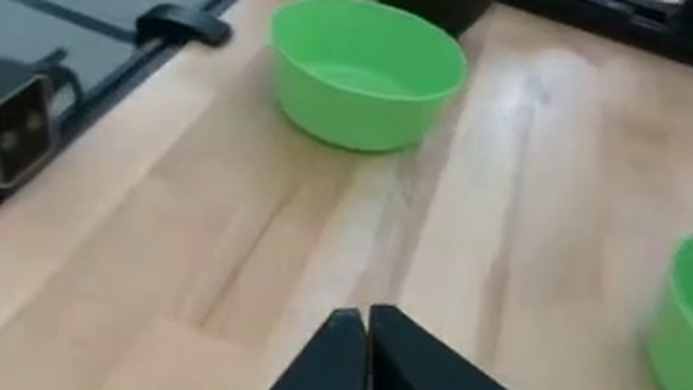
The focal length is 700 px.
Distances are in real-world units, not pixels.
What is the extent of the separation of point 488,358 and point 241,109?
0.195 m

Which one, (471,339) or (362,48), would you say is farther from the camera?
(362,48)

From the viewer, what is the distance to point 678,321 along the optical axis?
0.298 metres

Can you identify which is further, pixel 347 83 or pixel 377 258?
pixel 347 83

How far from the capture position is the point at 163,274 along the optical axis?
294mm

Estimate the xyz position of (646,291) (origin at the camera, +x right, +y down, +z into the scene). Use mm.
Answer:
(151, 49, 368)

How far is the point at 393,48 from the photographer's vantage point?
1.457 feet

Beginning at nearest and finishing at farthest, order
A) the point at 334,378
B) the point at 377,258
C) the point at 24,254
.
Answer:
the point at 334,378 → the point at 24,254 → the point at 377,258

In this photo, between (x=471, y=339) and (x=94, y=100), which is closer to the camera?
(x=471, y=339)

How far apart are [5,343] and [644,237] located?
332 mm

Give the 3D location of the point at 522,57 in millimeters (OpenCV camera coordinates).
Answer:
(130, -103, 541)

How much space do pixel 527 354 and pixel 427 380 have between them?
252 millimetres

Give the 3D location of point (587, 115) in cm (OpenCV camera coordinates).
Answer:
(16.3, -5.4, 49.6)

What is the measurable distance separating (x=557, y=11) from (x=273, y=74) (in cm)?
29.0

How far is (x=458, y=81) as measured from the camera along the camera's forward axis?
40.9cm

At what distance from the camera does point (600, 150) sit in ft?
1.525

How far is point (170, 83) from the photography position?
0.403m

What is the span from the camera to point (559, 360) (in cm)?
31.6

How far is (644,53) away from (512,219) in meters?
0.294

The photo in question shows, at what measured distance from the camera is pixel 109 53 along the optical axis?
5.665ft

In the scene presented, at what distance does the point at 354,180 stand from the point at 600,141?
0.188 m

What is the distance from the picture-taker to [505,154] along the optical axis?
0.433 m

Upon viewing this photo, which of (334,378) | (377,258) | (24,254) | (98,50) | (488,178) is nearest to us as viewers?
(334,378)
